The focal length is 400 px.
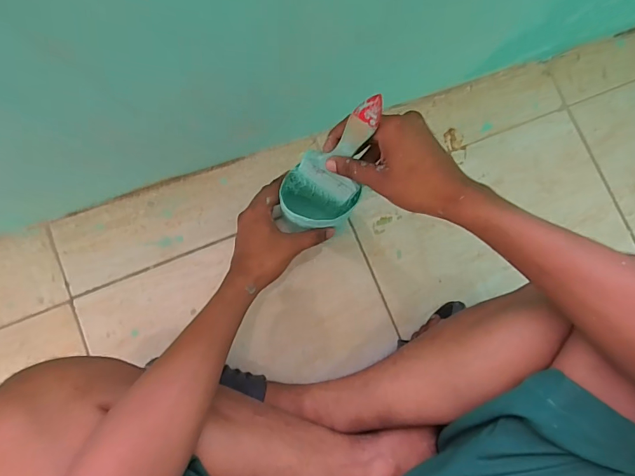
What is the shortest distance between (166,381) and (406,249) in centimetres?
37.2

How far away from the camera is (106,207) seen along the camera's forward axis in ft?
1.855

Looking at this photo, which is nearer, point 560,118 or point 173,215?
point 173,215

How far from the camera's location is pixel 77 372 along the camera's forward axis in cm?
35.7

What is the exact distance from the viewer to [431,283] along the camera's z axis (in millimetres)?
579

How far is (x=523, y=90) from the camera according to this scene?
2.085 feet

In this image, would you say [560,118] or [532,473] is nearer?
[532,473]

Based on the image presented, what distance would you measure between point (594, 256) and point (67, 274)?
23.73 inches

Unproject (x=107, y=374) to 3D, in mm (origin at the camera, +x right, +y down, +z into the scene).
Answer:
(-193, 126, 368)

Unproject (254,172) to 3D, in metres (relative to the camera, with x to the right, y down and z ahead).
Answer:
(-0.093, -0.096, 0.588)

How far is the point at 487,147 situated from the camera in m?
0.621

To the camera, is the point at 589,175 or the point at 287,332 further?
the point at 589,175

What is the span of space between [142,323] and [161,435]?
25.7cm

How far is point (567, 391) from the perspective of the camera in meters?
0.344

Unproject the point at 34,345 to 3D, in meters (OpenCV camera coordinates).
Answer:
(-0.376, 0.143, 0.533)

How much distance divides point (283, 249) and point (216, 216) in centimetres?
16.7

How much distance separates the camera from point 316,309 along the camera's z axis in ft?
1.871

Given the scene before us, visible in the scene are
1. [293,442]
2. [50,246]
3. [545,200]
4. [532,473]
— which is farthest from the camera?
[545,200]

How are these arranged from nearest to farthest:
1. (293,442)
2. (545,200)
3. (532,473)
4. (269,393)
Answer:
(532,473) → (293,442) → (269,393) → (545,200)

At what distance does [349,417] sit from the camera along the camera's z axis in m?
0.459

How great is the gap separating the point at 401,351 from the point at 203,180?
1.173 feet

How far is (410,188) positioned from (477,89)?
36.7 centimetres

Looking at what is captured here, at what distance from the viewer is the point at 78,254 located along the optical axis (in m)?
0.549
